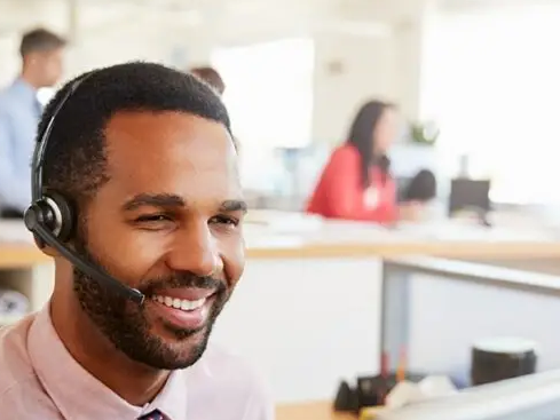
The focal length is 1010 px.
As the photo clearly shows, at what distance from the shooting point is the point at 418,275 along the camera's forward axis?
2.27 meters

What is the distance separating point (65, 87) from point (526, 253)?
2579 millimetres

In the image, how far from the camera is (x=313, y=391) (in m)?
2.99

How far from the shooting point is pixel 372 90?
9965mm

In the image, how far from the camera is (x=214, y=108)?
1021 mm

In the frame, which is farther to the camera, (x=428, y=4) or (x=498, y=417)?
(x=428, y=4)

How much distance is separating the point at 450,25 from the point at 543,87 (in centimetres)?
134

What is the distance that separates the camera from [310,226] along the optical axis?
142 inches

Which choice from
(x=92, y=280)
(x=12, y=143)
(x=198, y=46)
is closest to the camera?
(x=92, y=280)

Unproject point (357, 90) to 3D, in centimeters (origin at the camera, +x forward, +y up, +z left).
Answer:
(1020, 119, -78)

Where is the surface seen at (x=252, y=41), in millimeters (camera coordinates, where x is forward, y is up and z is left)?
(12457, 2029, 323)

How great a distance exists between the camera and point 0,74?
15253 millimetres

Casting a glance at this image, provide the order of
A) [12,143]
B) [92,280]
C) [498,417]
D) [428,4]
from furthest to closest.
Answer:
[428,4], [12,143], [92,280], [498,417]

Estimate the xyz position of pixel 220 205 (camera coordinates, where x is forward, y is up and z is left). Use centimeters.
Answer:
(97, 0, 6)

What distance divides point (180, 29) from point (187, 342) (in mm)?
12736

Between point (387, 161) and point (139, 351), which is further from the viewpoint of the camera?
point (387, 161)

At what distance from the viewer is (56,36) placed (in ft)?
13.8

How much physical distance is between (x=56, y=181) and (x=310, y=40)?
10.4 metres

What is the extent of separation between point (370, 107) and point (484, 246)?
1.01 m

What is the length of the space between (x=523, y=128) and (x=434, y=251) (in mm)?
5448

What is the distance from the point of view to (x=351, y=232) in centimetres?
336

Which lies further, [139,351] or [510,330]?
[510,330]

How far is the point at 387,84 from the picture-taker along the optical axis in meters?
9.72
